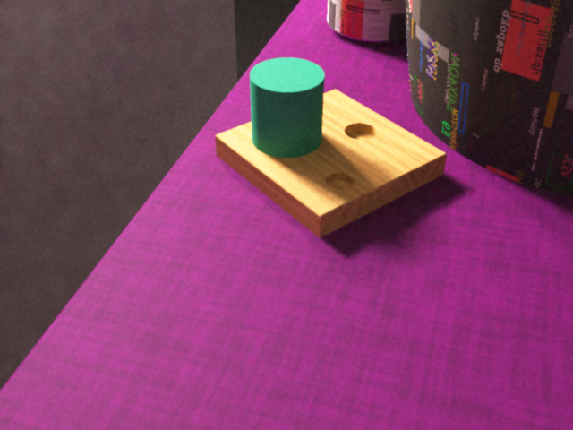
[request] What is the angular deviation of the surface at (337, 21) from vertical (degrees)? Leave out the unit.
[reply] 0
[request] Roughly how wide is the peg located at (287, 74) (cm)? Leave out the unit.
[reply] 3
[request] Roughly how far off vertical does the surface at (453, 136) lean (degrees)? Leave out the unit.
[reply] 11
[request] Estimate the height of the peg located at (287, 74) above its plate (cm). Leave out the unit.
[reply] 3
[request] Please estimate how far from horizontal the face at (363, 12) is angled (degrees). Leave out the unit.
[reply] 90
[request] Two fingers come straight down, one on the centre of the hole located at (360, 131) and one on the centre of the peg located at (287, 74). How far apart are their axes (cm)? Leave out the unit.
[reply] 4
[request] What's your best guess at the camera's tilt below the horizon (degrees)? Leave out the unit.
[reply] 38
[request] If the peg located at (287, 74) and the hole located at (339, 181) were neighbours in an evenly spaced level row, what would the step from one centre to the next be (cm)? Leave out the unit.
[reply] 4
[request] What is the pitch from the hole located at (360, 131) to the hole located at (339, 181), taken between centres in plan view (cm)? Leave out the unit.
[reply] 5
